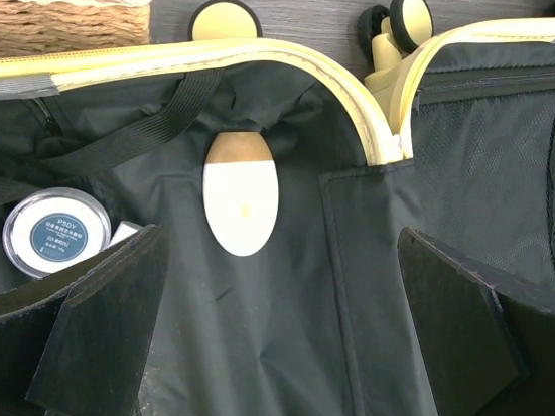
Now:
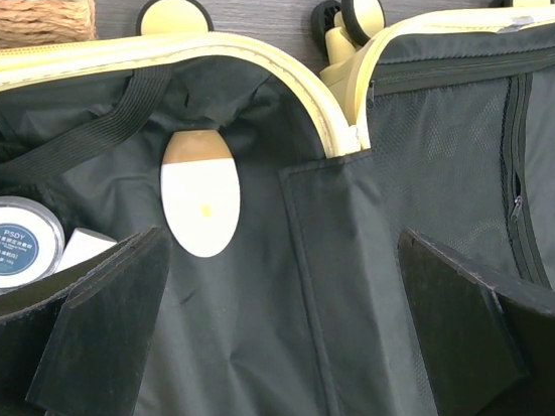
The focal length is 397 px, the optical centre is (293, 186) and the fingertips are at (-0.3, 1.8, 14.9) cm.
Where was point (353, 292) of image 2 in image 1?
[387, 301]
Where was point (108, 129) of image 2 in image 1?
[157, 128]
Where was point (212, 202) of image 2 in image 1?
[251, 203]
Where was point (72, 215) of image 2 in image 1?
[118, 208]
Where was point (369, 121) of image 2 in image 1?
[412, 130]
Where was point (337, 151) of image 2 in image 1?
[379, 159]
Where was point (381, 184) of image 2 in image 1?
[422, 195]
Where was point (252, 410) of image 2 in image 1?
[278, 409]
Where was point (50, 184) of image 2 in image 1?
[101, 178]
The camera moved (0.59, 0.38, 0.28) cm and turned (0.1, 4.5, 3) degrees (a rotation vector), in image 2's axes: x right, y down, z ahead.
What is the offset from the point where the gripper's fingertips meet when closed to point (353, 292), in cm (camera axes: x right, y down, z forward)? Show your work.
Match in image 1: (387, 301)
Lens distortion: small
Corrected for the turn = (387, 301) rotated by (-0.1, -4.5, -3) degrees = (360, 296)
Parallax in x = 360 - 353 = 7 px, too small to triangulate
Estimated depth: about 28.2 cm
Right of the camera = (x - centre x) * depth / focal length = (353 - 293) * 28.2 / 397 = 4.3 cm
Down from the camera = (y - centre y) * depth / focal length = (292 - 186) * 28.2 / 397 = 7.5 cm
From the fingertips = (right, down, depth) - fingertips = (4.3, 7.5, 28.2) - (-0.3, 1.8, 14.9) = (4.6, 5.7, 13.3) cm
Between the fingers? no
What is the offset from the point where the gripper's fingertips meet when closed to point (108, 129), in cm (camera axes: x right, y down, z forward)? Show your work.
Match in image 1: (157, 128)
Lens distortion: small, but the parallax is too slight for a reliable depth
Estimated depth: about 25.9 cm
Right of the camera: about -12.2 cm
Down from the camera: about -3.8 cm
From the fingertips = (right, down, depth) - fingertips = (-12.2, -3.8, 25.9) - (-0.3, 1.8, 14.9) = (-11.9, -5.6, 11.0) cm
Between the fingers? no
